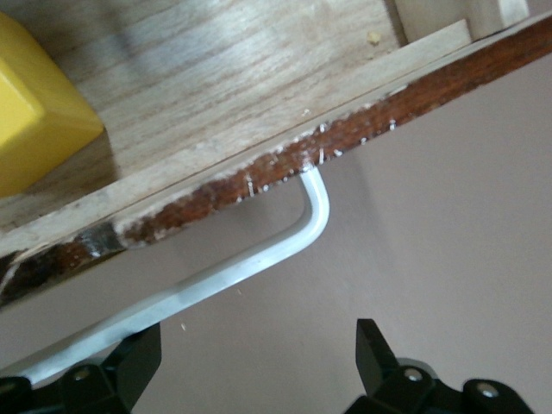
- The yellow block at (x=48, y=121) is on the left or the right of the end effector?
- Left.
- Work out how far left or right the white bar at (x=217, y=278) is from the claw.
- Left by 0.014 m.
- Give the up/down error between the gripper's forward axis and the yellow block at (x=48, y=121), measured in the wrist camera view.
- Up by 0.101 m.
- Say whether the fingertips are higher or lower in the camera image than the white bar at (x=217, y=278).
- Lower.
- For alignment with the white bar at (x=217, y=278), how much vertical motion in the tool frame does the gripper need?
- Up by 0.038 m.
